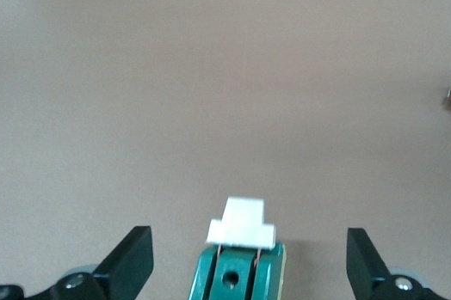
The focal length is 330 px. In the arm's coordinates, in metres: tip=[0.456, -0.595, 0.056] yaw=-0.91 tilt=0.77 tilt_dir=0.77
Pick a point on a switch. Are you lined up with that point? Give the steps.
Switch: pixel (235, 276)
Going straight down, the gripper lands at: (255, 258)
Error right in the picture ~ -0.012 m
Error up in the picture ~ -0.009 m
Picture right, in the arm's axes = (cos(yaw), sin(yaw)) = (cos(-0.91), sin(-0.91)) = (0.614, -0.790)
Picture up, in the arm's axes = (-sin(yaw), cos(yaw)) = (0.790, 0.614)
Move = error right * picture right + error up * picture up = -0.012 * (0.614, -0.790) + (-0.009) * (0.790, 0.614) = (-0.014, 0.004) m
Goal = tip + move = (0.456, -0.595) + (-0.014, 0.004) = (0.442, -0.591) m
Distance to move = sqrt((-0.014)**2 + 0.004**2) = 0.015 m
Lined up (within 0.02 m)? 0.015 < 0.02, so yes
